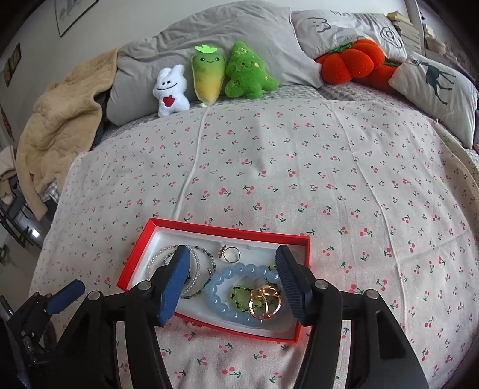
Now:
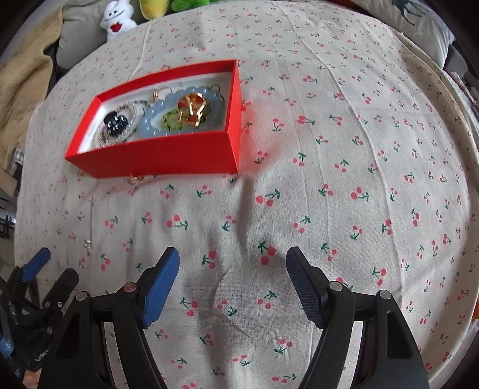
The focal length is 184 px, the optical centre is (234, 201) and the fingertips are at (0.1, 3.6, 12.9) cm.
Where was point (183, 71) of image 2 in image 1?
[252, 237]
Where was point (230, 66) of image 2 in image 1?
[304, 242]
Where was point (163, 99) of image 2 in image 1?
[230, 266]
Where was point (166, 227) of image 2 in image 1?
[220, 373]
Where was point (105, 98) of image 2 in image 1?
[161, 225]
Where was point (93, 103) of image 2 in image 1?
[148, 225]
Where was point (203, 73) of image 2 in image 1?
[273, 244]
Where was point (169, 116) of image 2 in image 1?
[238, 291]
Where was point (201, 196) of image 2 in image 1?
[256, 358]
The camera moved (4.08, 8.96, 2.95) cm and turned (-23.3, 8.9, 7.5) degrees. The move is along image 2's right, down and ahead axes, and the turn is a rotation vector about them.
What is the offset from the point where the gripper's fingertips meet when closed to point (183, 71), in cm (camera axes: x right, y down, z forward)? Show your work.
In image 1: (252, 237)
Lens distortion: too large to triangulate
Depth: about 14.4 cm
Right of the camera: about -5.1 cm
Down from the camera: about -13.0 cm
Offset = (right, down, depth) - fingertips = (-5.1, -13.0, 14.4) - (0.1, 3.6, 12.9) = (-5.2, -16.6, 1.5) cm
Is that point where the fingertips would close? no
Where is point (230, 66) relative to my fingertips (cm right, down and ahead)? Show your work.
In image 1: (304, 242)
Lens distortion: too large to triangulate
Depth: about 13.7 cm
Right of the camera: about -0.3 cm
Down from the camera: about -12.6 cm
Offset = (right, down, depth) - fingertips = (-0.3, -12.6, 13.7) - (0.1, 3.6, 12.9) = (-0.4, -16.2, 0.8) cm
Is that point where the fingertips would close? no
